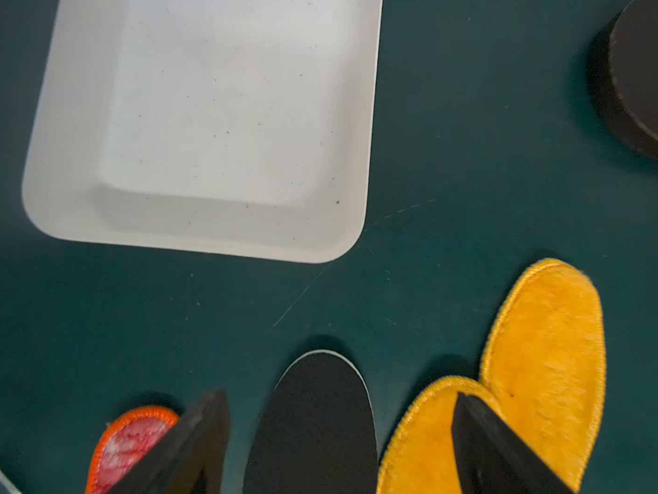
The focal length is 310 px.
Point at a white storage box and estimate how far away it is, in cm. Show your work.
Location: (199, 109)
Opposite edges: (41, 89), (372, 116)
Size in pixels = √((372 - 41)² + (116 - 89)²) = 332 px
Actual size ≈ 23.5 cm
Distance = focal length · actual size / size in pixels = 310 · 23.5 / 332 = 21.9 cm
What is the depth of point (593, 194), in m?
0.221
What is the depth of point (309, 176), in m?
0.217
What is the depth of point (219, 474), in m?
0.093
